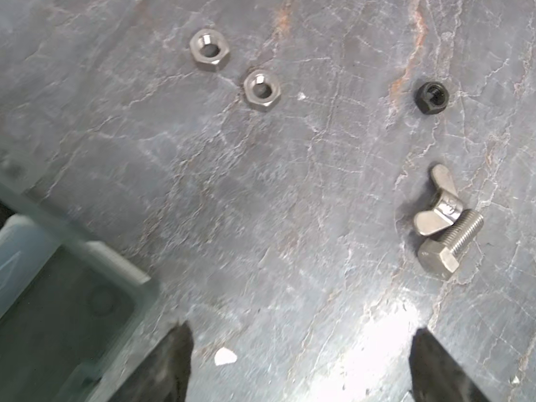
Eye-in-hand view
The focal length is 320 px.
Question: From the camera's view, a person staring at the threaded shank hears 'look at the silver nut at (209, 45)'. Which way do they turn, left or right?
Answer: Left.

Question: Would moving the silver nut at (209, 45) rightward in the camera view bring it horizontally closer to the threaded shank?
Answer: Yes.

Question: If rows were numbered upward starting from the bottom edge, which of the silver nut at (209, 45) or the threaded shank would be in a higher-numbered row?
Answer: The silver nut.

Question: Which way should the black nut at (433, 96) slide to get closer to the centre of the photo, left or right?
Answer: Left.

